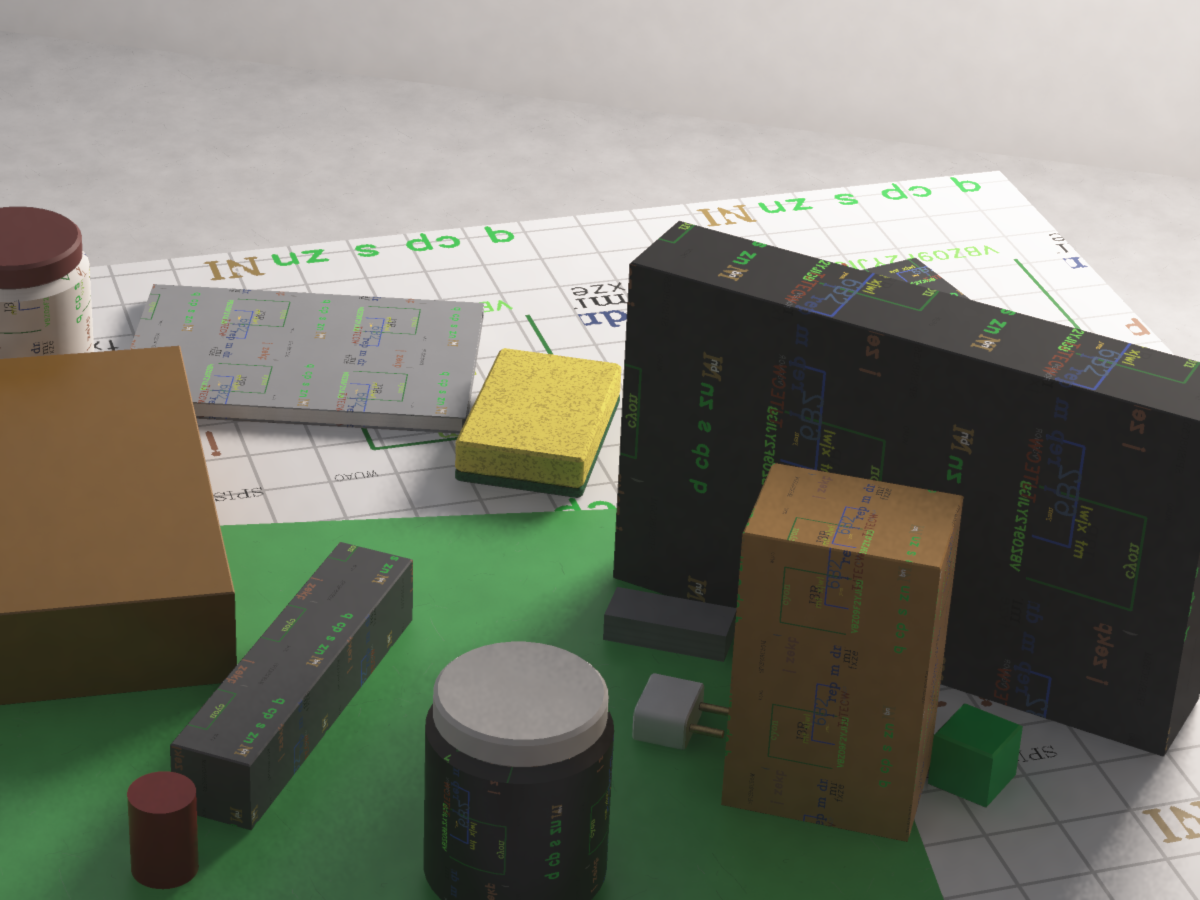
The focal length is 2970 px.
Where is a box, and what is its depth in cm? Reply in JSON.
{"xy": [839, 649], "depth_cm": 136.4}
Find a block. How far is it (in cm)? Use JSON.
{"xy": [975, 755], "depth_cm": 142.4}
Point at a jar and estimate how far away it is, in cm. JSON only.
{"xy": [517, 776], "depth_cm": 129.8}
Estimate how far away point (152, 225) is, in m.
3.776
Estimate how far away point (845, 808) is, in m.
1.409
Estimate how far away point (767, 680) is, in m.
1.384
